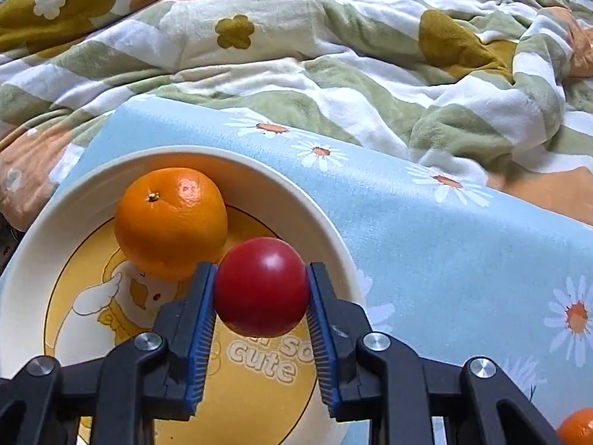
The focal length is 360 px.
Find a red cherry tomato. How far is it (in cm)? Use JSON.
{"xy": [262, 281], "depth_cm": 10.3}
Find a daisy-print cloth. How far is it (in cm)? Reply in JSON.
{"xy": [466, 271], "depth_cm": 17.0}
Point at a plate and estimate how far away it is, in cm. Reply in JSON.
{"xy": [262, 434], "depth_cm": 13.9}
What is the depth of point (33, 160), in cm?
53.4
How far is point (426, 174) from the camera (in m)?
0.22
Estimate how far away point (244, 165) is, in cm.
18.4
